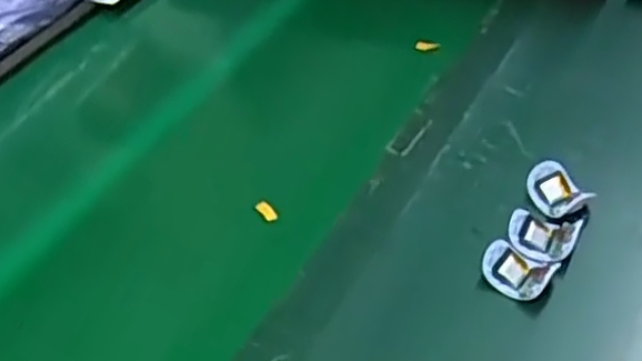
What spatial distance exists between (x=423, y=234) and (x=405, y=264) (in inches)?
1.07

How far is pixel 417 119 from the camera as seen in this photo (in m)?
0.606

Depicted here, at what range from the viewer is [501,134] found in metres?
0.599

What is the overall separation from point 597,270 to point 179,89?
941mm

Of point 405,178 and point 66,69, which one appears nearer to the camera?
point 405,178

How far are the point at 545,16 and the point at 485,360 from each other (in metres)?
0.346

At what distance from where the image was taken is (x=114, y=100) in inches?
54.37

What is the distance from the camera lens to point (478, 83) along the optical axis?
635 millimetres

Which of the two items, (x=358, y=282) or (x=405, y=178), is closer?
(x=358, y=282)

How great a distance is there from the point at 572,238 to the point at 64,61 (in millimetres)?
568

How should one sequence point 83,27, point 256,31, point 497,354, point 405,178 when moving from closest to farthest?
point 497,354, point 405,178, point 83,27, point 256,31

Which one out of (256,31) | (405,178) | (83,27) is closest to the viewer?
(405,178)

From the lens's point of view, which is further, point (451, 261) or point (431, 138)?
point (431, 138)

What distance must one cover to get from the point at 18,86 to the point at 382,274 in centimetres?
48.5

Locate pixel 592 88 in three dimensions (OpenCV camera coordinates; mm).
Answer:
(214, -73, 625)

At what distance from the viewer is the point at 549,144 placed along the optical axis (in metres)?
0.585

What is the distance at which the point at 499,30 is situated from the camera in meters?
0.673

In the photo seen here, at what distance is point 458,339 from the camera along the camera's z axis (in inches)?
18.73

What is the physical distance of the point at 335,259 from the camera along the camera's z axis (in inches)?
19.82

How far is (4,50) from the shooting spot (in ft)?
2.476

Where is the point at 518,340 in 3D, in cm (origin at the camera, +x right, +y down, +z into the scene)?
(11.6, 9.4, 46.8)

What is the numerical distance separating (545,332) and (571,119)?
0.669 feet

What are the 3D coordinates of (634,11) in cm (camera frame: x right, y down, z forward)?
(27.0, -14.5, 68.2)
